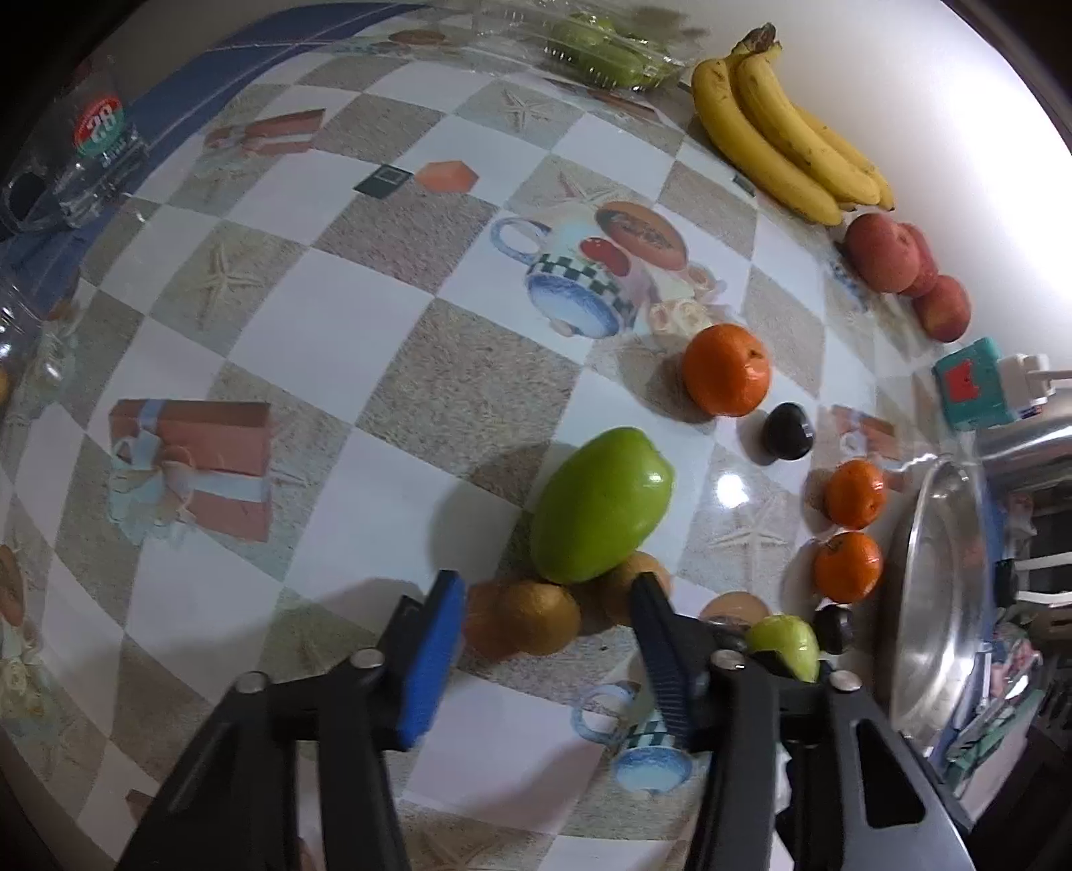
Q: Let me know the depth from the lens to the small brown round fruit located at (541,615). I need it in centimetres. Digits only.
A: 11.7
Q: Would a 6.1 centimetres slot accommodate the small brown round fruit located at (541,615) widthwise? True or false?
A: true
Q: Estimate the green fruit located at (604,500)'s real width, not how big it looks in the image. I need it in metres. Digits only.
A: 0.034
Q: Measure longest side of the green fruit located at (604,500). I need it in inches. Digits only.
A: 2.0
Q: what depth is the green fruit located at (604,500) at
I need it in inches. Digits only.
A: 4.6
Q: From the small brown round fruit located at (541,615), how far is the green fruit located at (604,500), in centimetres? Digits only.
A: 3.9
